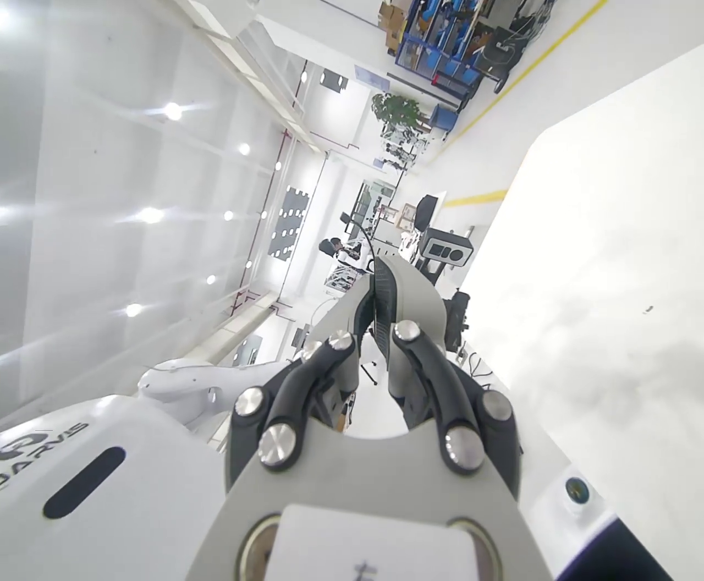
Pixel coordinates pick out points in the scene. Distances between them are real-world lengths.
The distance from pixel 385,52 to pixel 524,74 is 2.42 m.
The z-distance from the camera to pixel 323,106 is 6.51 m.
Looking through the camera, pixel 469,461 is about 0.05 m away.
